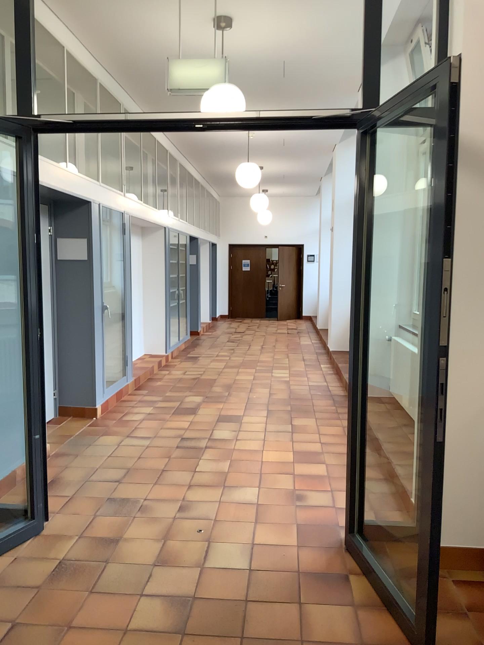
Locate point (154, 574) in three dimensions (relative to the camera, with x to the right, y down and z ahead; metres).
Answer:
(-0.44, 1.29, 2.68)

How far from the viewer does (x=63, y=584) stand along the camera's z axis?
2594mm

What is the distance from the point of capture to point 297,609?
2.41 m

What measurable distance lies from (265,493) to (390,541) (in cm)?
98

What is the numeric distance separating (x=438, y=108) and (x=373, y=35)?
1069 mm

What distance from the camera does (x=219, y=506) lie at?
11.3ft

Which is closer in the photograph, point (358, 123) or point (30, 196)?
point (358, 123)

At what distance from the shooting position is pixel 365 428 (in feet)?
14.5

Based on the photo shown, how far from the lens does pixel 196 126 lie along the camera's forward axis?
9.72 feet

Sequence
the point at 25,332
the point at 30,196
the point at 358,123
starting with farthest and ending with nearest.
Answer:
1. the point at 25,332
2. the point at 30,196
3. the point at 358,123

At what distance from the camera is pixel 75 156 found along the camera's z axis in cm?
498

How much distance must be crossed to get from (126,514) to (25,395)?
3.53 ft

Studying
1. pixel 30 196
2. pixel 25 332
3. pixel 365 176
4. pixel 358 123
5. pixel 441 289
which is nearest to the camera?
pixel 441 289

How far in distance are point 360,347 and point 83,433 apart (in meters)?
2.98

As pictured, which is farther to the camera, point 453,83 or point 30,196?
point 30,196

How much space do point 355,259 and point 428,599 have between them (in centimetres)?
158

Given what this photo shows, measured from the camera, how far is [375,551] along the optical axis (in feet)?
9.15

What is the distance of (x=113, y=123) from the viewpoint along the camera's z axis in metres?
2.93

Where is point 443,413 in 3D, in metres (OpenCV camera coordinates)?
(0.79, 0.38, 2.10)

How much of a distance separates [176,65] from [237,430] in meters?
3.09

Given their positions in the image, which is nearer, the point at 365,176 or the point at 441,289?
the point at 441,289

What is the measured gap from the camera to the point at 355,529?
2928 millimetres

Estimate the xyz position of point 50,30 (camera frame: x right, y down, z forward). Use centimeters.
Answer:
(-151, -227, 427)
